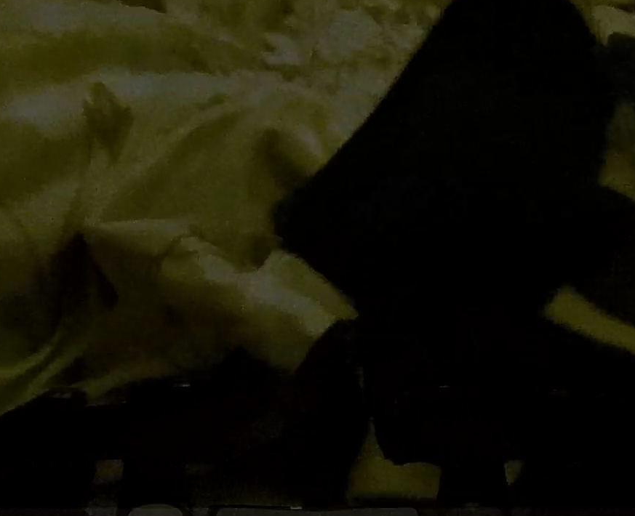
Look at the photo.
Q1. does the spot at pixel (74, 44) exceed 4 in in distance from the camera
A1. Yes

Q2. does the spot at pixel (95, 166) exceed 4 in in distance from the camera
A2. Yes

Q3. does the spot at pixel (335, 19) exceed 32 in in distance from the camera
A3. No

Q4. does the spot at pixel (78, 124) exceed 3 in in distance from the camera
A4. Yes

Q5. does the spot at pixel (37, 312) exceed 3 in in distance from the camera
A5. Yes

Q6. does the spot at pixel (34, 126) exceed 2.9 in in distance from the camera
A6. Yes

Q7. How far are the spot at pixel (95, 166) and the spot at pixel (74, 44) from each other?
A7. 2.3 in

